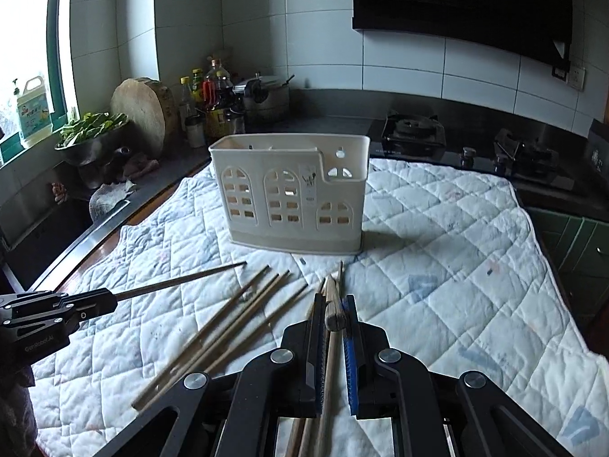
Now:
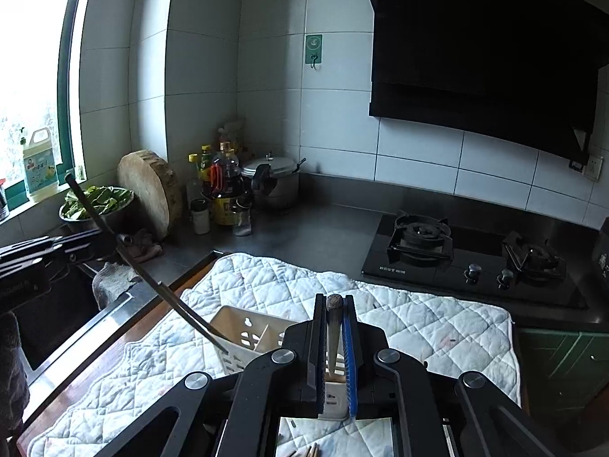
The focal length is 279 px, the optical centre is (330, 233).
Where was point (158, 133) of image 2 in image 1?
[150, 63]
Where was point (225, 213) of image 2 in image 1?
[219, 124]
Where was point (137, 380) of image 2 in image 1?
[133, 257]
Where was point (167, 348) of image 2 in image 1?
[165, 224]
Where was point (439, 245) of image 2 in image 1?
[432, 134]
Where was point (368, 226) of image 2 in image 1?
[359, 130]
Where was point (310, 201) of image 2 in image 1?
[301, 114]
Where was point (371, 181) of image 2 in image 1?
[359, 90]
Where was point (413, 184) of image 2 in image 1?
[401, 90]
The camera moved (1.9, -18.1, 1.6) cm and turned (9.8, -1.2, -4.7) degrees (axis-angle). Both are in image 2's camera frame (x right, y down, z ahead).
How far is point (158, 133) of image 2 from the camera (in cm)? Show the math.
Match in image 1: (150, 63)
Lens distortion: too large to triangulate
Estimated depth ≈ 80.7 cm
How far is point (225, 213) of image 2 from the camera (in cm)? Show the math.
Match in image 1: (219, 124)
Lens distortion: too large to triangulate
Estimated depth ≈ 88.0 cm
